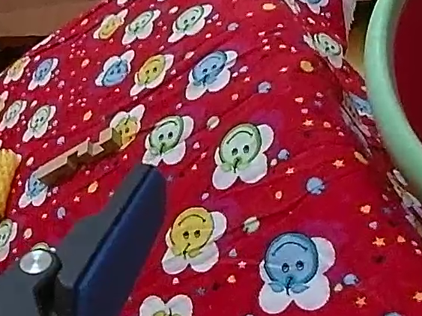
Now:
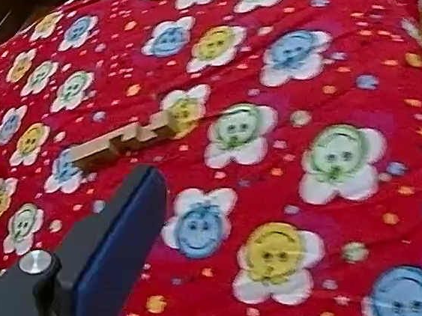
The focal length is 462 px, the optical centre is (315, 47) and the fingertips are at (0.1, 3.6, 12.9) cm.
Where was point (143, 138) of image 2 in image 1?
[93, 153]
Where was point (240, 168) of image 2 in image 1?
[167, 167]
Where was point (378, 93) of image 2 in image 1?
[272, 96]
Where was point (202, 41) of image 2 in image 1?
[141, 69]
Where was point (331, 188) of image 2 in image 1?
[234, 175]
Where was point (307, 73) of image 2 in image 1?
[219, 85]
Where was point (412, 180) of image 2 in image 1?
[295, 162]
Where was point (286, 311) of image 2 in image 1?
[200, 278]
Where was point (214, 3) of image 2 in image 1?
[151, 36]
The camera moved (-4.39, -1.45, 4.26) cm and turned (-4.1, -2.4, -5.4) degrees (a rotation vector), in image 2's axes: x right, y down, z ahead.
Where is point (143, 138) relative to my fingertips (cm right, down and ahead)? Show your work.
In image 1: (93, 153)
Lens distortion: too large to triangulate
Estimated depth ≈ 24.4 cm
Right of the camera ≈ -9.7 cm
Down from the camera ≈ 5.2 cm
From the fingertips = (right, down, depth) - fingertips = (-9.7, 5.2, 24.4) - (0.1, 3.6, 12.9) = (-9.8, 1.6, 11.5) cm
Between the fingers? no
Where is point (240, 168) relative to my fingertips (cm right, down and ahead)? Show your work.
In image 1: (167, 167)
Lens distortion: too large to triangulate
Estimated depth ≈ 21.4 cm
Right of the camera ≈ -3.6 cm
Down from the camera ≈ 5.8 cm
From the fingertips = (right, down, depth) - fingertips = (-3.6, 5.8, 21.4) - (0.1, 3.6, 12.9) = (-3.7, 2.2, 8.5) cm
Between the fingers? no
